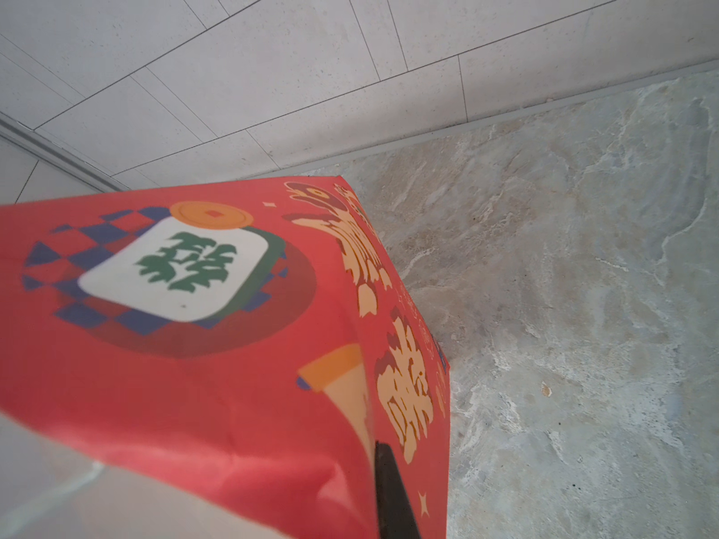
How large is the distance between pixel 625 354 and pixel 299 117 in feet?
1.572

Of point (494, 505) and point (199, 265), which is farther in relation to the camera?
point (494, 505)

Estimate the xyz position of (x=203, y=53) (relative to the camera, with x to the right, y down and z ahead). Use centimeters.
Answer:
(-19.4, -25.3, 40.5)

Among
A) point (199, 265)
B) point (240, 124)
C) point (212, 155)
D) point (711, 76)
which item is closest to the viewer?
point (199, 265)

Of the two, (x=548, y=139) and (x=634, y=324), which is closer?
(x=634, y=324)

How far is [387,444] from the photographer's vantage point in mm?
92

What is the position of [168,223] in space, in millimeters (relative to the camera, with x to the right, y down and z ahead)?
(-63, -14, 105)

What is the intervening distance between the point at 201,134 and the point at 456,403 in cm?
54.7

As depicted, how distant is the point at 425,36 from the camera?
1.138 ft

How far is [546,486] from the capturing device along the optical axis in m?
0.241

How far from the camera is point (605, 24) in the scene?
309 millimetres

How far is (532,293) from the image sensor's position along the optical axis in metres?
0.298

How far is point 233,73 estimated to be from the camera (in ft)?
1.384

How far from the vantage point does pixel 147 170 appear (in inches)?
25.30

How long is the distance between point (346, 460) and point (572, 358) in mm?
283

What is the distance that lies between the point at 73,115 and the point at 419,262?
2.016ft

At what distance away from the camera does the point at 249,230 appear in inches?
4.51

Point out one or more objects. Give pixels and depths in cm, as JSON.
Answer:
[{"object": "red paper bag", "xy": [165, 326], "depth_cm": 7.4}]
